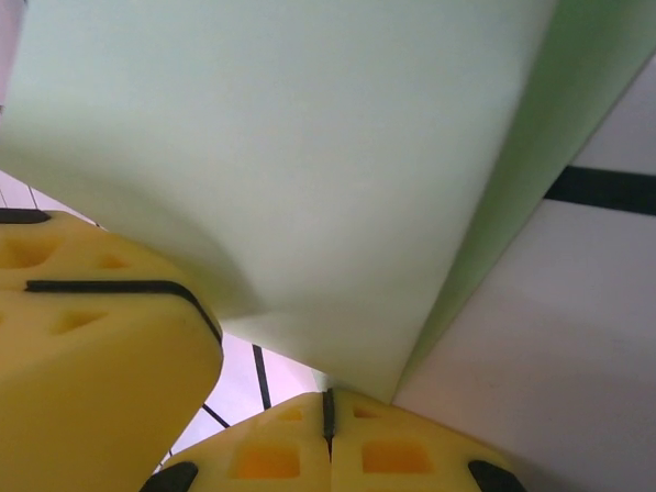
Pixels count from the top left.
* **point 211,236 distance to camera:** 0.072 m.
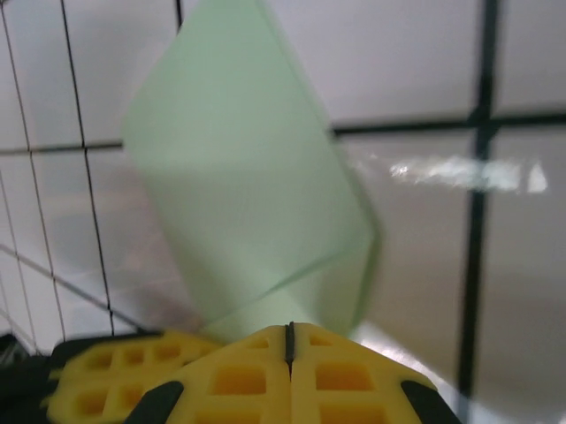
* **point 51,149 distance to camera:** 0.230 m.
